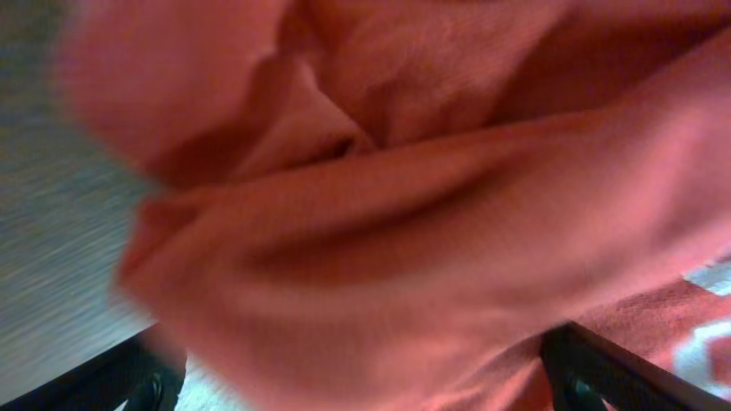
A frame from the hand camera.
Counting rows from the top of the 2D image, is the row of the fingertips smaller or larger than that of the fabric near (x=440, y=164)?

larger

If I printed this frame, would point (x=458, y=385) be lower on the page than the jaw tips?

yes

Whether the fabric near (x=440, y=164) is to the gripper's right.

yes

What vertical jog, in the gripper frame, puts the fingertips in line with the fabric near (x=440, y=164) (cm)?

up by 4.7 cm

